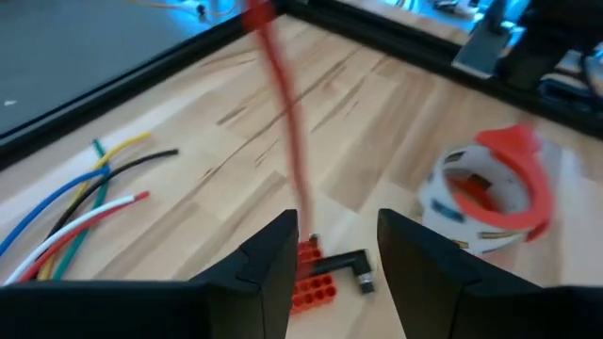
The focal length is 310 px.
How wide does the hand have to open to take the spool at <484, 191>?
9.5 cm
